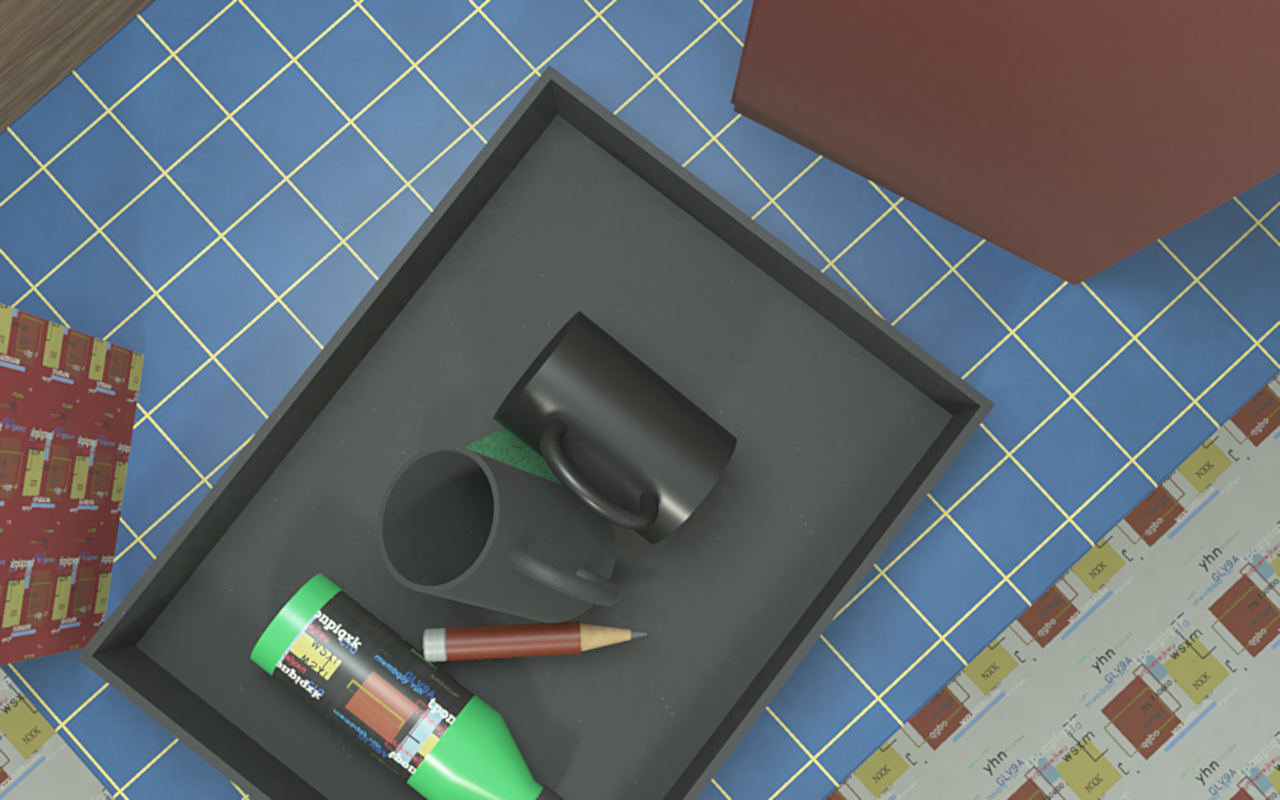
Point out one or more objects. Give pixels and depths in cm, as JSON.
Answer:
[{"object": "marker", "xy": [520, 640], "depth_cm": 83.7}]

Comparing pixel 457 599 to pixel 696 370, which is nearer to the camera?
pixel 457 599

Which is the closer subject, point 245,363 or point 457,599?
point 457,599

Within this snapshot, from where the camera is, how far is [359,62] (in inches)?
35.91

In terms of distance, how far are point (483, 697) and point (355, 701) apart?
0.279ft

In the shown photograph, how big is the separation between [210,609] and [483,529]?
0.177 m

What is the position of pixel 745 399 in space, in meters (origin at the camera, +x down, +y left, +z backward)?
(0.000, -0.061, -0.893)

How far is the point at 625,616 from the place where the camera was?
88.2 centimetres

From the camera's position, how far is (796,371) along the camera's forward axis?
89.5cm

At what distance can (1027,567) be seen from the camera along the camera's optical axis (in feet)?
2.915

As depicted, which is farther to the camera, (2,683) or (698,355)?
(2,683)

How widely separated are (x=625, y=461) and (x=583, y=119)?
0.207 metres

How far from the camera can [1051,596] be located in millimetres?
1647

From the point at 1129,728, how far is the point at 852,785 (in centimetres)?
29.9

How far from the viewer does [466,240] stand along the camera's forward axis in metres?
0.900

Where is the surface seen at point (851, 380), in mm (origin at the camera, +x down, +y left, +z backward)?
(-11, -122, -894)

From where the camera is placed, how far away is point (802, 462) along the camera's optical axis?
0.890m

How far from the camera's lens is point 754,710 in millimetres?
807
